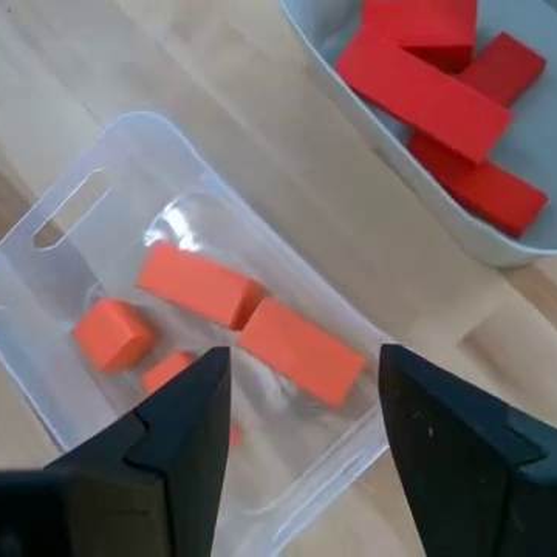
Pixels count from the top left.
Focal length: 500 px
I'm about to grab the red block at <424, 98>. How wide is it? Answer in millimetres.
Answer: approx. 31 millimetres
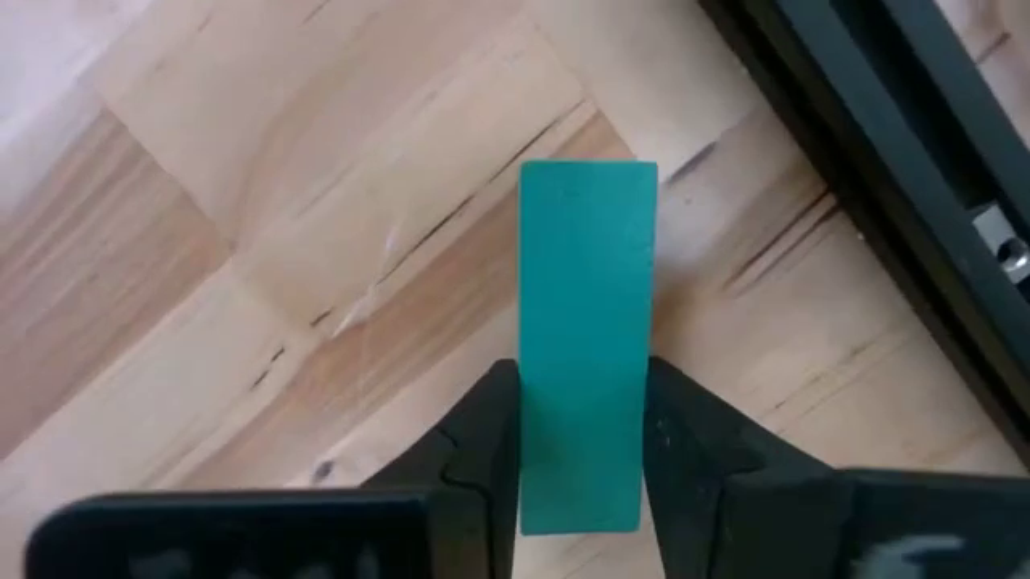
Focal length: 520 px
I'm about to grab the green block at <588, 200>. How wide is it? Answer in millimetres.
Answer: approx. 23 millimetres
